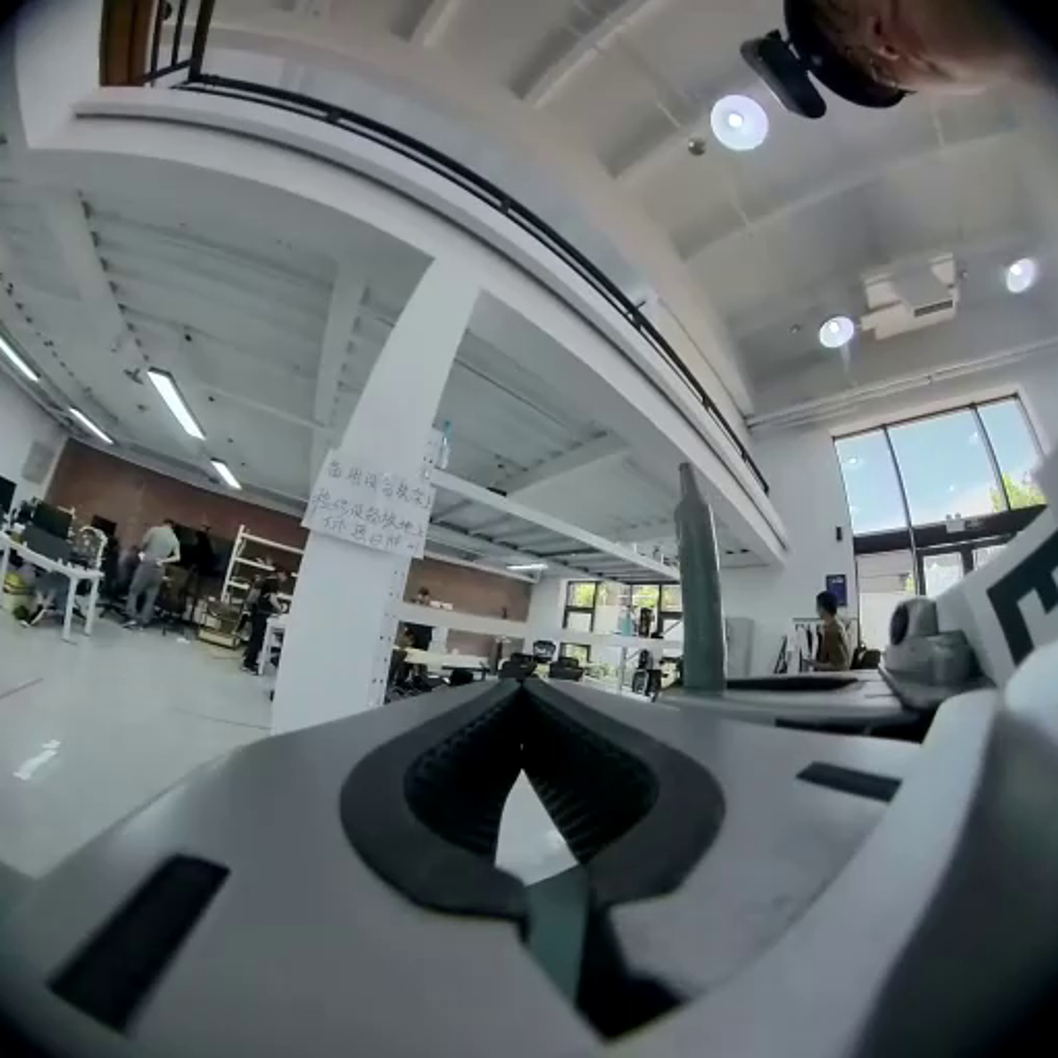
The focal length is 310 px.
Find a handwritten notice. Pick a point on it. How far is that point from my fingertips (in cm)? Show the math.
Where the fingertips would meet: at (538, 669), depth ≈ 11.0 cm
Handwritten notice: at (360, 505), depth ≈ 70.0 cm
Forward = object depth - fingertip depth = 70.0 - 11.0 = 59.0 cm
Right of the fingertips ≈ -38.3 cm
Down from the fingertips ≈ -10.6 cm
Straight-line distance = √(forward² + right² + down²) = √(59.0² + (-38.3)² + (-10.6)²) = 71.1 cm
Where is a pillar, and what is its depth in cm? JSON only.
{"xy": [337, 633], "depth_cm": 64.0}
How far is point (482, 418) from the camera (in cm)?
232.7
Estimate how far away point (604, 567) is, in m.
1.919
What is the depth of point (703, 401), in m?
2.911
